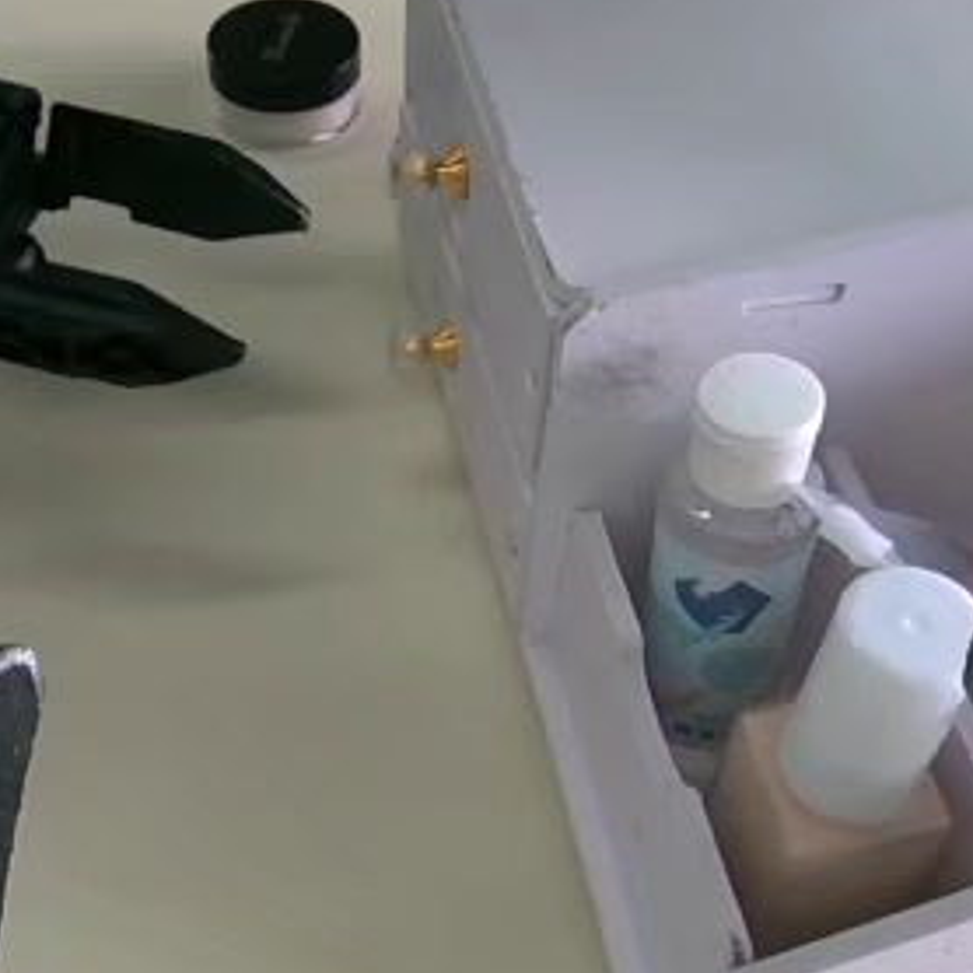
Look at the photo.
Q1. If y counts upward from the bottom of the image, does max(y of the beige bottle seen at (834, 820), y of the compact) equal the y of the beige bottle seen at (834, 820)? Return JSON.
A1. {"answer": "no"}

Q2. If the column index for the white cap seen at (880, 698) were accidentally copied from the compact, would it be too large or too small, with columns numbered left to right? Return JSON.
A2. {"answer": "too small"}

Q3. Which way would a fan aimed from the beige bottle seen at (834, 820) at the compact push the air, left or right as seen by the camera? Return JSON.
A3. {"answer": "left"}

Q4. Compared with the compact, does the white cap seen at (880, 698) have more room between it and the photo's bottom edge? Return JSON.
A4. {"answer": "no"}

